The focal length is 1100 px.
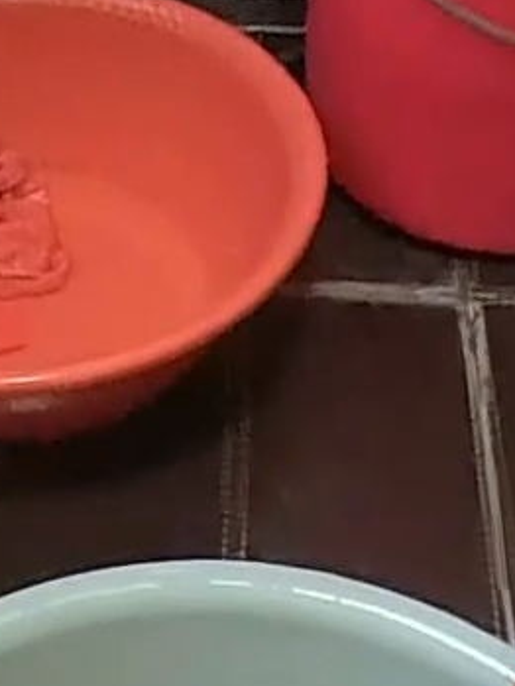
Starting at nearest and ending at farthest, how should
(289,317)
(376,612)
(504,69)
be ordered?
(376,612) < (504,69) < (289,317)

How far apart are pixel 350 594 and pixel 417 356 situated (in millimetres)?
325

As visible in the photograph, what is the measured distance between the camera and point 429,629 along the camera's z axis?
1.443 feet

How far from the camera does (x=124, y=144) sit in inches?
31.11

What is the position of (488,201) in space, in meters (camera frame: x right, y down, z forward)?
(0.150, -0.090, 0.756)

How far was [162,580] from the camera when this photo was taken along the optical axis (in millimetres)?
444

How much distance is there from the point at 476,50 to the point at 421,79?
4.6cm

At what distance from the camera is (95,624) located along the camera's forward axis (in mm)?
433

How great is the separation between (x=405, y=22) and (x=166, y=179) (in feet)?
0.68

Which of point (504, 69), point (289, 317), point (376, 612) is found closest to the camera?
point (376, 612)

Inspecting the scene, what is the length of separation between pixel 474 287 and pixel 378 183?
97 millimetres

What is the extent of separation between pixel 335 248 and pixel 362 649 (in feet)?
1.27

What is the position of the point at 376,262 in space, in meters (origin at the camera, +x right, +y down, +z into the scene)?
(0.081, -0.054, 0.782)

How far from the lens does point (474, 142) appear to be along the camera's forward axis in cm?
71.8

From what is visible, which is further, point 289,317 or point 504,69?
point 289,317

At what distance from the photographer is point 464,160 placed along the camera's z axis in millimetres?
732

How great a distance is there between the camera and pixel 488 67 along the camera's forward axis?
66.3 centimetres

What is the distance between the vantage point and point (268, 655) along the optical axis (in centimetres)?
45.5

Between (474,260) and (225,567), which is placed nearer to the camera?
(225,567)

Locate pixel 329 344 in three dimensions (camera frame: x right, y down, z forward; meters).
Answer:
(0.047, 0.002, 0.746)

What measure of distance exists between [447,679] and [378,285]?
374mm

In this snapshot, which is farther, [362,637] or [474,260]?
[474,260]

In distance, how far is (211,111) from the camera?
765 mm
